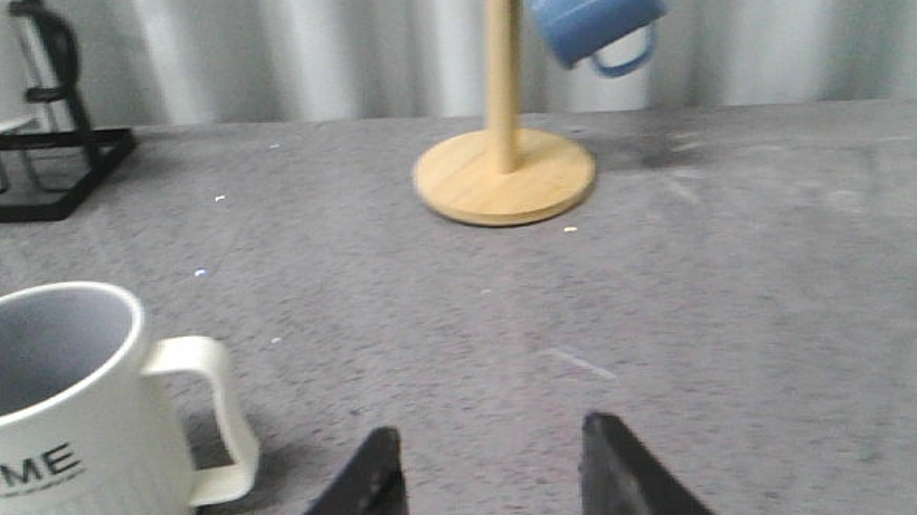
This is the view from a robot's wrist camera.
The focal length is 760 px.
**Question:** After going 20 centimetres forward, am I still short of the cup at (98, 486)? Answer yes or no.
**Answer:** no

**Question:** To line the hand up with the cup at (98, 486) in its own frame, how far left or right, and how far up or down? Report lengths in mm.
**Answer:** Move the gripper 133 millimetres left and 87 millimetres down.

